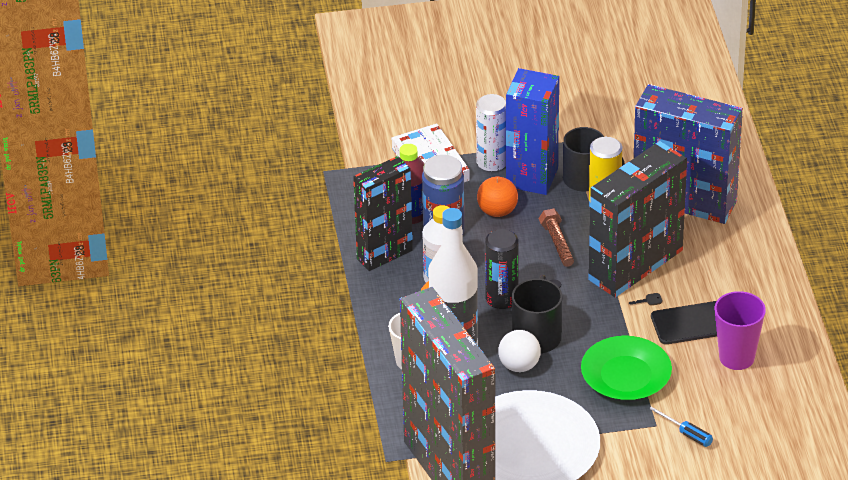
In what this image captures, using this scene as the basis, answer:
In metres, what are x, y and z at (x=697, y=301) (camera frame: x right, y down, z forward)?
(0.443, 0.100, 5.371)

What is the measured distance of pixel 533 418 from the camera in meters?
5.177

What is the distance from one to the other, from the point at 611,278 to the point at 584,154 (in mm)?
260

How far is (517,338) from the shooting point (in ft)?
17.126

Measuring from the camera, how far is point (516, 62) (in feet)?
19.110

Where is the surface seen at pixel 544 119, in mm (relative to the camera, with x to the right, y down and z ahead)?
(198, -198, 5454)

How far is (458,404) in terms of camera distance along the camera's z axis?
485.9cm

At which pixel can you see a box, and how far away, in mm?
[532,130], 5478 mm

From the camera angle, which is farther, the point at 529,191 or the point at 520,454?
the point at 529,191

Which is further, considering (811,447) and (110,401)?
(110,401)

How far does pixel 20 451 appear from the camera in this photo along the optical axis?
6372mm

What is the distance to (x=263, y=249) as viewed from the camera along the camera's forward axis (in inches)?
266.94

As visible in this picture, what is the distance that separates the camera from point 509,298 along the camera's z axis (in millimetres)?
5347

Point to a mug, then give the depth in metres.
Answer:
[538,311], 5.331 metres

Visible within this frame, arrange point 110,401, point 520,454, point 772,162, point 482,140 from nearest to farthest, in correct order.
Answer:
point 520,454 < point 482,140 < point 110,401 < point 772,162

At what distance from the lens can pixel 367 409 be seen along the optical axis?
643.9cm

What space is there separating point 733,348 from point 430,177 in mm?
575

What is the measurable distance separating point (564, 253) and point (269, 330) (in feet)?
4.289

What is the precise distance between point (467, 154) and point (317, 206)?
1.265 meters
